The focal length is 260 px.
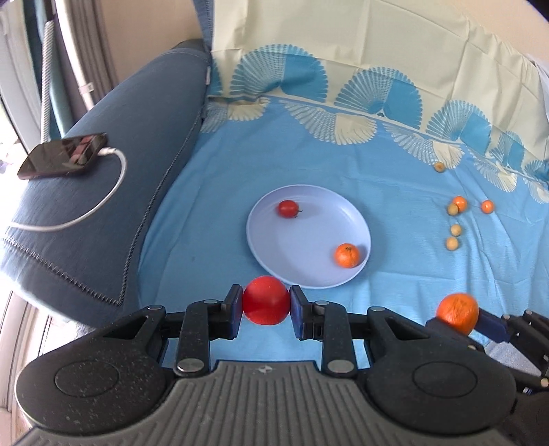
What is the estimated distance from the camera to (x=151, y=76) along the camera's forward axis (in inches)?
17.09

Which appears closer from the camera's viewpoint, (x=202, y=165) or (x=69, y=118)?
(x=202, y=165)

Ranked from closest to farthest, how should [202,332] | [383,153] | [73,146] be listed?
[202,332], [73,146], [383,153]

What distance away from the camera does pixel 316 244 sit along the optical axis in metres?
0.401

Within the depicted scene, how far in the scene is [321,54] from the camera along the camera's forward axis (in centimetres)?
53.0

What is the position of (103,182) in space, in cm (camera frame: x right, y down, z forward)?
(-20.6, -6.0, 26.9)

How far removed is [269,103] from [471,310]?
61.9 cm

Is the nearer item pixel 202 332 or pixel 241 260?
pixel 202 332

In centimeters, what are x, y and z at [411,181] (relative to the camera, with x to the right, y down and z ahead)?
(32.7, -11.0, 51.0)

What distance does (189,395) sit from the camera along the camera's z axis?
0.158ft

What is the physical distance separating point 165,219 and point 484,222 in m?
0.703

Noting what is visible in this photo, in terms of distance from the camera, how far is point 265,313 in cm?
13.3

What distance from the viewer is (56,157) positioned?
10.02 inches

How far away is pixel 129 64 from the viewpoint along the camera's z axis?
73.3 cm

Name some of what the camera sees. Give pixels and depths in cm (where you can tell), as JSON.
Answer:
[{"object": "small red fruit", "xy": [287, 208], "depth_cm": 41.5}, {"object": "pale plate", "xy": [302, 240], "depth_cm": 40.5}, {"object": "white cable", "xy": [116, 185]}, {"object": "phone", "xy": [63, 156], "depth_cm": 25.7}, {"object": "round red fruit", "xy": [265, 305], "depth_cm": 13.3}, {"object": "held orange", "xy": [457, 312]}]

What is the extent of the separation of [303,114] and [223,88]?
0.723ft

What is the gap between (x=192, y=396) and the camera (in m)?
0.048

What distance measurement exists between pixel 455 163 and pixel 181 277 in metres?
0.734
